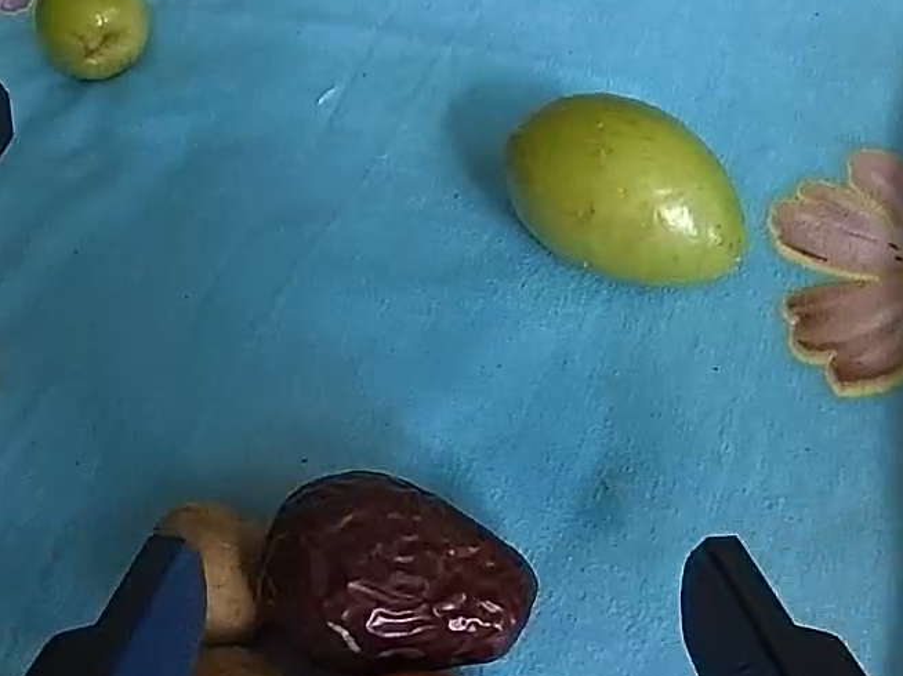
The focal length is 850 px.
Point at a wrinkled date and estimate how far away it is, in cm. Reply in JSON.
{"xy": [374, 574], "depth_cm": 12.6}
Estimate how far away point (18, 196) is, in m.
0.231
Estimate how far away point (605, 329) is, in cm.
17.3
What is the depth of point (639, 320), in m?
0.173
